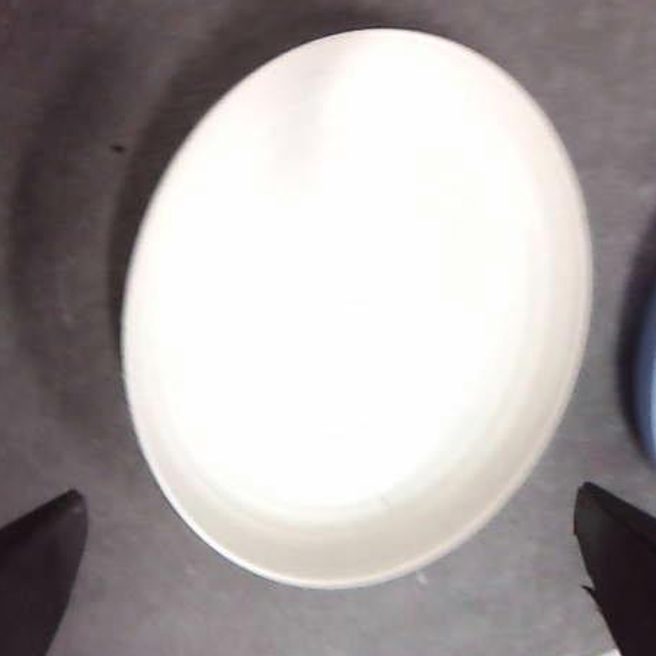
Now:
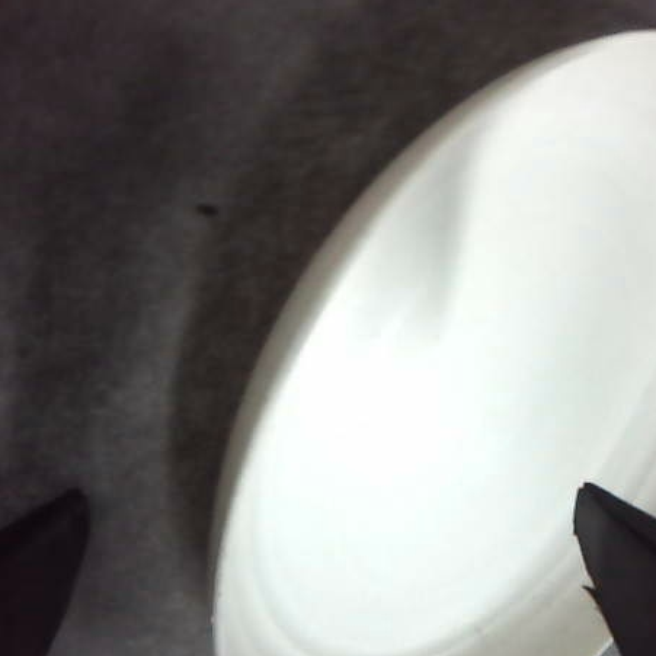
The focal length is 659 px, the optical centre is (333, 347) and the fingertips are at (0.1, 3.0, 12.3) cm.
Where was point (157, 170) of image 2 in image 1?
[86, 124]
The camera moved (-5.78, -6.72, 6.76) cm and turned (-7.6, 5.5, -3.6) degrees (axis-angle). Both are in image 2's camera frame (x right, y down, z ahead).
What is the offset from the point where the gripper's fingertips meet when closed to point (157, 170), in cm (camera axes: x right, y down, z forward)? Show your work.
Same point in image 1: (86, 124)
Lens distortion: small
With the camera's turn undone = (86, 124) rotated by (7.6, -5.5, 3.6) degrees = (13, -10)
Disparity in y = -10 − 170 = -180 px
Pixels from centre = -10 − 347 = -357 px
Depth = (focal length × move down − pixels from centre × move ahead) ÷ disparity = (659 × (-6.72) − (-357) × 6.76) ÷ (-180) = (-4428.48 − (-2413.32)) ÷ (-180) = -2015.16 ÷ (-180) = 11.2 cm
Right of the camera = (x − centre x) × depth ÷ focal length = (157 − 333) × 11.2 ÷ 659 = -3.0 cm
Down from the camera = (y − centre y) × depth ÷ focal length = (170 − 347) × 11.2 ÷ 659 = -3.0 cm
Offset = (right, down, depth) − fingertips = (-3.0, -3.0, 11.2) − (0.1, 3.0, 12.3) = (-3.1, -6.0, -1.1) cm
Would closing now pinch that exact spot? no
